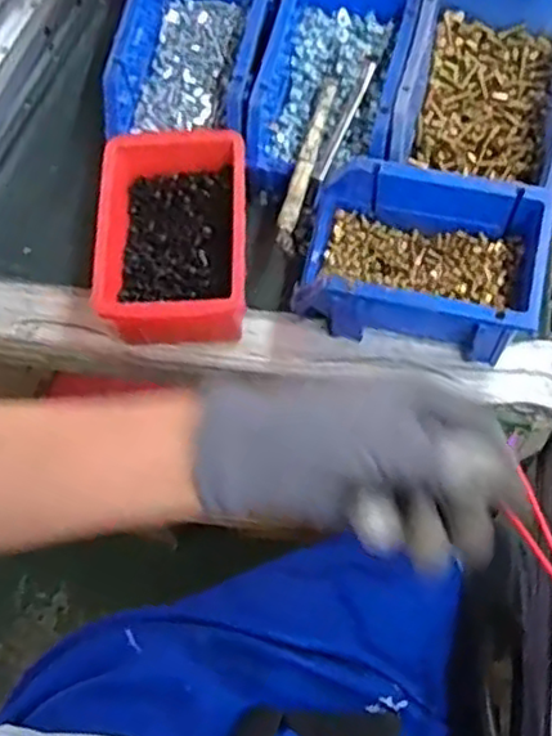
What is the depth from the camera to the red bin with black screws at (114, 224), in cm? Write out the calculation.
Opposite edges: (170, 131), (170, 343)
Physical span across the view ≈ 15.0 cm
Span in the image = 343 − 131 = 212 px
Focal length ≈ 790 px
Distance = focal length × physical span / span in the image = 790 × 15.0 / 212 = 55.9 cm
